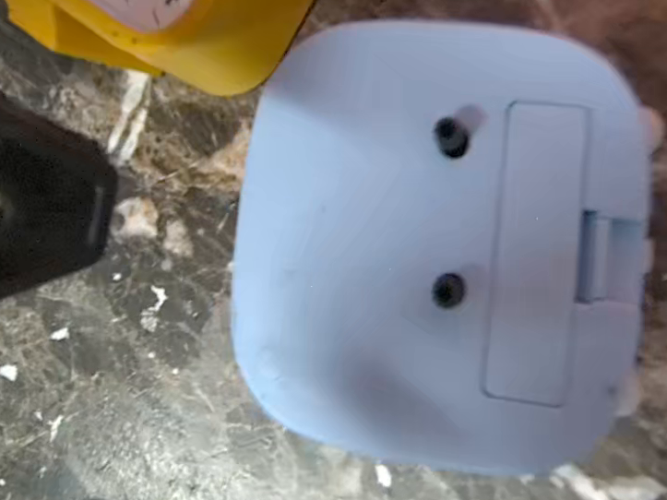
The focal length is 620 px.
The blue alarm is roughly 8.6cm across.
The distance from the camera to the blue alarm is 12.7cm.
